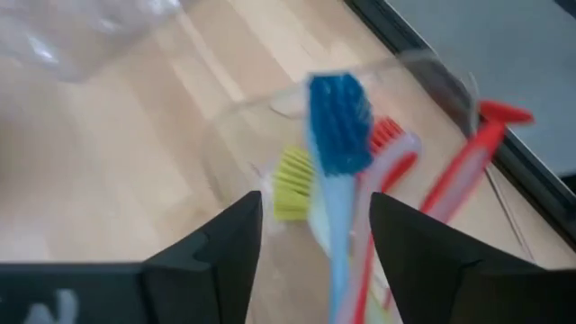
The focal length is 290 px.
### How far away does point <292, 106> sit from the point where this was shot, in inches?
11.8 in.

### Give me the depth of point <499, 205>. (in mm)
262 mm.

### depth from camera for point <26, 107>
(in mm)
312 mm.

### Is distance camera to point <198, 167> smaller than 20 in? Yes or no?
Yes.

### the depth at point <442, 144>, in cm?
28.1 cm.

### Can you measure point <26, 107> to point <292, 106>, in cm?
28.6 cm.

